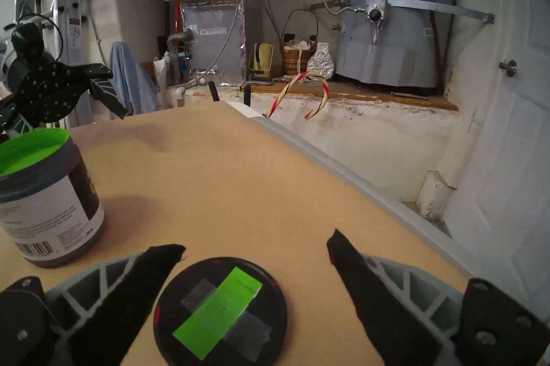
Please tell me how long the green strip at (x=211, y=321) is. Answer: 2.0 in
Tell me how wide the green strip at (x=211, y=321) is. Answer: 0.8 in
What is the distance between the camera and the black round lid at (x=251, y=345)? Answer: 4.4 in
